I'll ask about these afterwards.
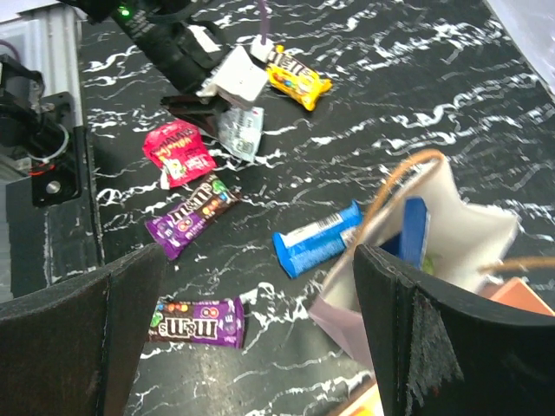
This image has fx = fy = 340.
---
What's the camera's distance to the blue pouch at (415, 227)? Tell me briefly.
0.277 m.
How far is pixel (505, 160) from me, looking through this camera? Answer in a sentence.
It's about 0.482 m away.
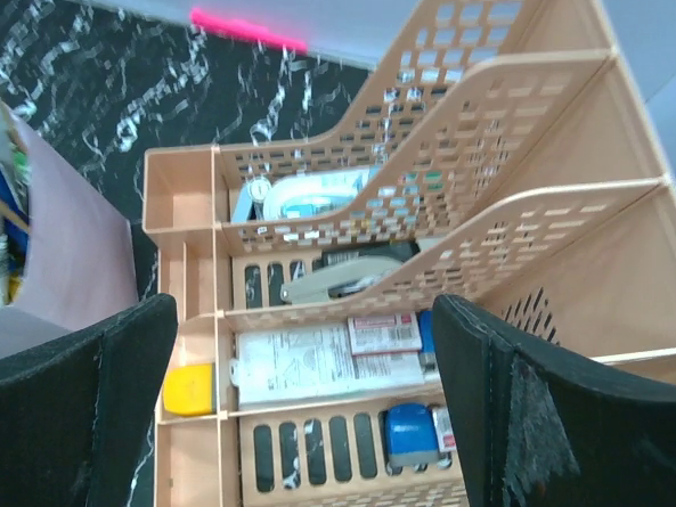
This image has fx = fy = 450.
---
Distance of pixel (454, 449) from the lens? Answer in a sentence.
I'd estimate 0.418 m.
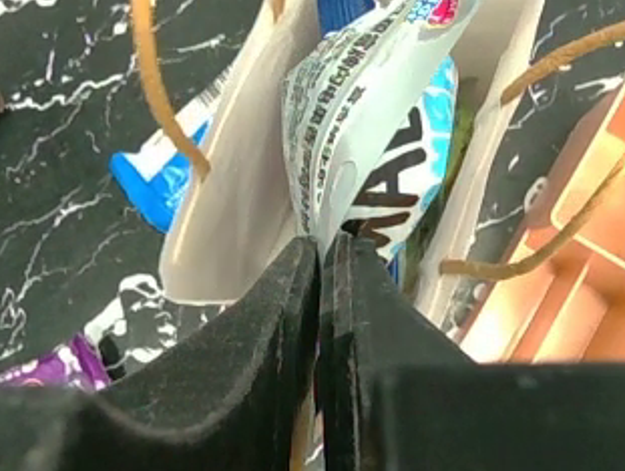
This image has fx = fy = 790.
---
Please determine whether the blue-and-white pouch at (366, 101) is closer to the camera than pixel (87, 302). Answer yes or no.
Yes
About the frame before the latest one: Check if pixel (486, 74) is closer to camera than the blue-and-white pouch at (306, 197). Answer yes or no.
Yes
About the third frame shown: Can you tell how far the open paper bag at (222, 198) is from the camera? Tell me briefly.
0.266 m.
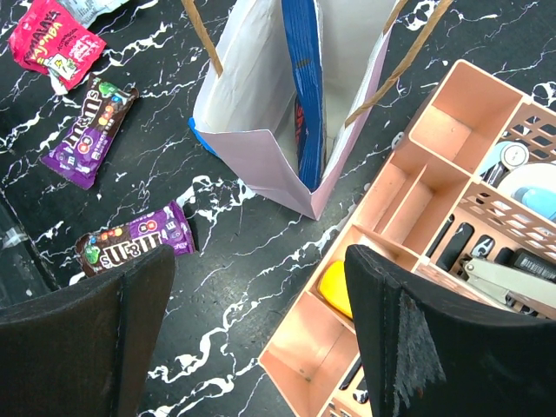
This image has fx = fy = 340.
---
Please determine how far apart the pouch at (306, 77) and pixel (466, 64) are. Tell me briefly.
roughly 0.167 m
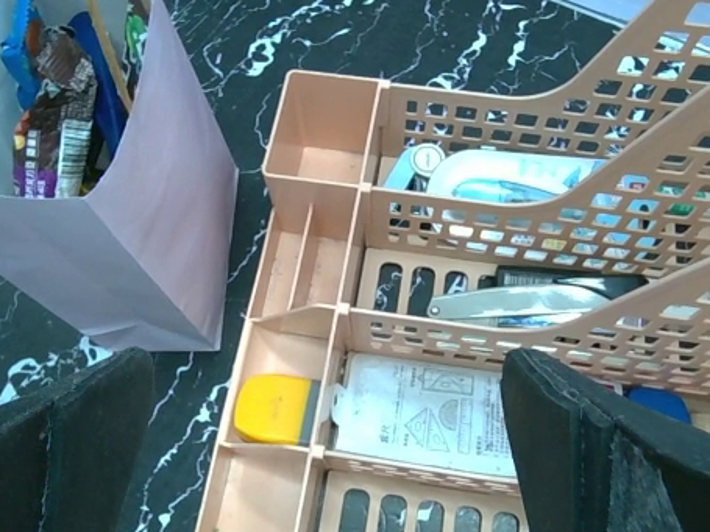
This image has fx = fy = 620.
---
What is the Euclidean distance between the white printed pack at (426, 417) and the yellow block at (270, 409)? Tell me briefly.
Straight line: 0.101 m.
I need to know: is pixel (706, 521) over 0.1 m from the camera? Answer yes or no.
No
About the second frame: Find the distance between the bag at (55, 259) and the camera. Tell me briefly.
Estimated at 0.286 m.
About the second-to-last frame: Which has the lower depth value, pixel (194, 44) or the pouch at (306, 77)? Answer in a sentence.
The pouch at (306, 77) is nearer the lens.
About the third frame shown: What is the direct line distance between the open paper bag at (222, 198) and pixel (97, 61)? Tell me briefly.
Approximately 0.227 m.
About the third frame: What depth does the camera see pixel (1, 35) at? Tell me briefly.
Maybe 0.459 m.
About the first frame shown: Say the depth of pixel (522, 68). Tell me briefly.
0.534 m or so.
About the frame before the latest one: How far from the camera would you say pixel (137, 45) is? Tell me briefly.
Somewhere near 0.410 m.
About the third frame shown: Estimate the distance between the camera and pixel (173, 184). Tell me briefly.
About 0.427 m from the camera.
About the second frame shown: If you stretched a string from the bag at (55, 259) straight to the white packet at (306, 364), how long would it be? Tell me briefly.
About 0.233 m apart.
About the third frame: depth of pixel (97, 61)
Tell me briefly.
About 0.454 m.
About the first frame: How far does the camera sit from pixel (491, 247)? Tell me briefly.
Somewhere near 0.249 m.
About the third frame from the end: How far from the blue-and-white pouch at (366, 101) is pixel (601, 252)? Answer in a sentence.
It's about 0.234 m.
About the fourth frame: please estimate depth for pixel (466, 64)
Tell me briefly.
Estimated at 0.286 m.
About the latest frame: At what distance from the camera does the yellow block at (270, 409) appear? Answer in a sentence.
The yellow block at (270, 409) sits about 0.359 m away.
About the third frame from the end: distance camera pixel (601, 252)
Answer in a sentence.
The depth is 0.340 m.
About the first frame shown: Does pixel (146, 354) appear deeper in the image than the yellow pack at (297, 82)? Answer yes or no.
No
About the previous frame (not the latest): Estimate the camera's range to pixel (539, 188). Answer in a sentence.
I'd say 0.314 m.
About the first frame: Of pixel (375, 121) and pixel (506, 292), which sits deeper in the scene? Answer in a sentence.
Pixel (375, 121), it's more distant.
